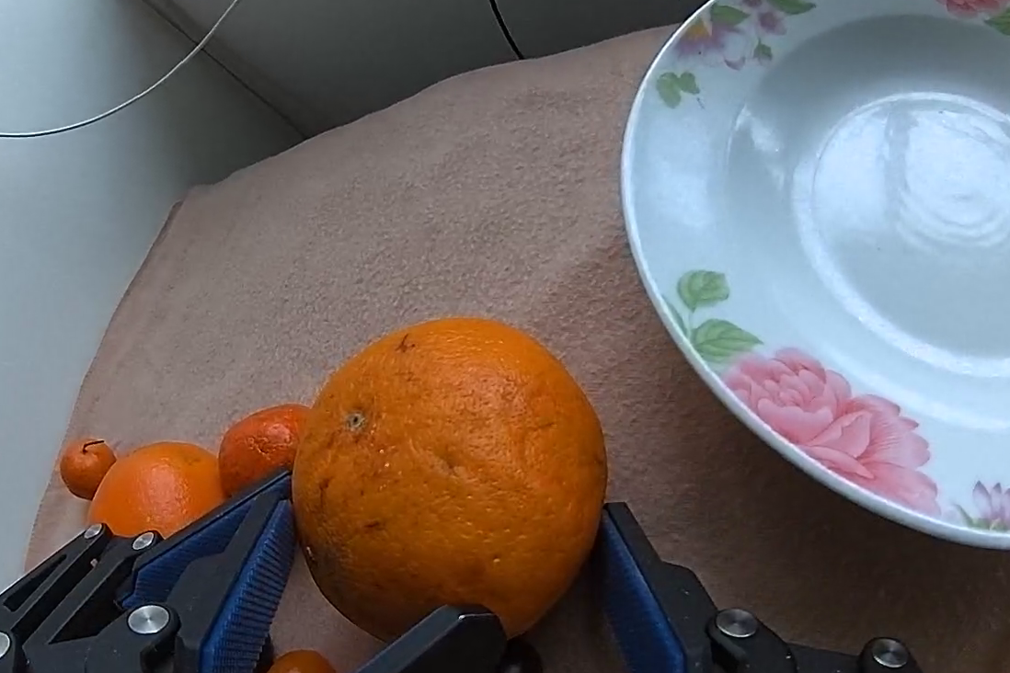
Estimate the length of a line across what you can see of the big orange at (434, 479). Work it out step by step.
True size ≈ 6.3 cm
Edge pixels: (291, 484), (607, 473)
Apparent size = sqrt((607 - 291)^2 + (484 - 473)^2) = 316 px
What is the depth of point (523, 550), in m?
0.091
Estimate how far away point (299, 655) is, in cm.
14.4
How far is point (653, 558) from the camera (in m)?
0.093
